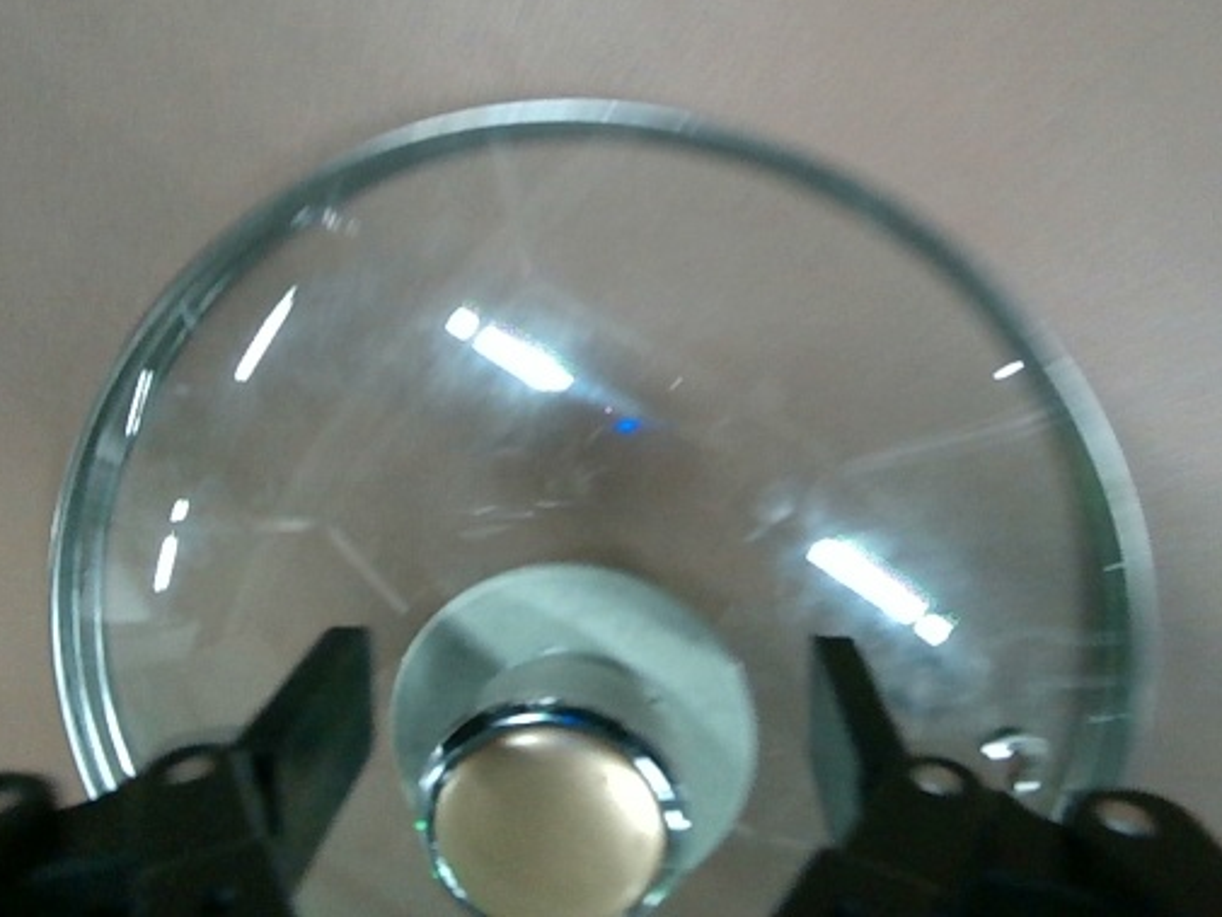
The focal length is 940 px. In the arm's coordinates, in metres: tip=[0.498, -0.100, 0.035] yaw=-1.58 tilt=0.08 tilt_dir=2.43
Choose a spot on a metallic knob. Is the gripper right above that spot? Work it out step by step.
Metallic knob: at (548, 819)
Spot straight below the gripper: (589, 701)
Offset right in the image ≈ -0.006 m
Offset up in the image ≈ -0.012 m
Image right, in the arm's axes = (cos(yaw), sin(yaw)) = (cos(-1.58), sin(-1.58)) = (-0.009, -1.000)
Image up, in the arm's axes = (-sin(yaw), cos(yaw)) = (1.000, -0.009)
Move = offset right × image right + offset up × image up = -0.006 × (-0.009, -1.000) + (-0.012) × (1.000, -0.009) = (-0.012, 0.006) m
Target = tip + move = (0.498, -0.100) + (-0.012, 0.006) = (0.486, -0.094) m
Distance to move = √((-0.012)² + 0.006²) = 0.013 m
Lined up (within 0.02 m)? 0.013 < 0.02, so yes
